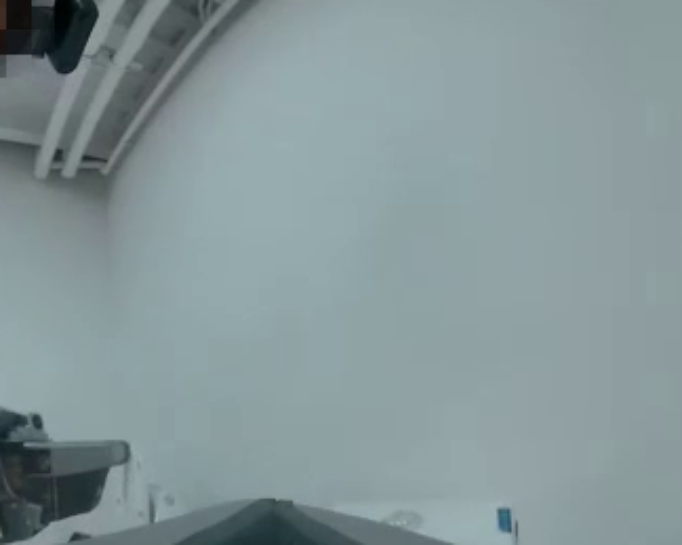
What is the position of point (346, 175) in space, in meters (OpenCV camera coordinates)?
(0.015, -0.225, 0.748)

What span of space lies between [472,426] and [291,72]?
3.416 ft

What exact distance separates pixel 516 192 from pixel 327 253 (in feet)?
1.304

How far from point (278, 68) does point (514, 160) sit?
784mm

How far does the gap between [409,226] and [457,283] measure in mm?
149

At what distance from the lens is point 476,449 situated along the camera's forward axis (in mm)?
484

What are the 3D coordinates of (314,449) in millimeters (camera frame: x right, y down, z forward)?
(-48, 385, 626)

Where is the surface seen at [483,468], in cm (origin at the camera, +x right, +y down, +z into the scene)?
(25.6, 31.8, 46.8)

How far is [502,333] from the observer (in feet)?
1.705

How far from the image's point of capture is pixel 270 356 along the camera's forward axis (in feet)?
2.444

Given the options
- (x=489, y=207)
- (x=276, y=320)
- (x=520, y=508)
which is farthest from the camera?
(x=276, y=320)

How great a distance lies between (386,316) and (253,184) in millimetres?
563

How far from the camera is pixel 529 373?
480 mm

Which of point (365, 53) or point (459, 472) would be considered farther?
point (365, 53)

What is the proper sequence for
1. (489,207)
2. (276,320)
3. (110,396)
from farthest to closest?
(110,396)
(276,320)
(489,207)

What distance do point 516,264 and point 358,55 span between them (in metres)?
0.651

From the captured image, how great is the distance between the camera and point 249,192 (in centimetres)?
91.3

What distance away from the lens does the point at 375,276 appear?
2.165 feet

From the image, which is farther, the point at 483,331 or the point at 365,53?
the point at 365,53

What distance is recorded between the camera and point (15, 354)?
84.6 cm

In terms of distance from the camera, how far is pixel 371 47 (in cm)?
77.8

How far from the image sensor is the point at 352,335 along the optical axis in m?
0.651
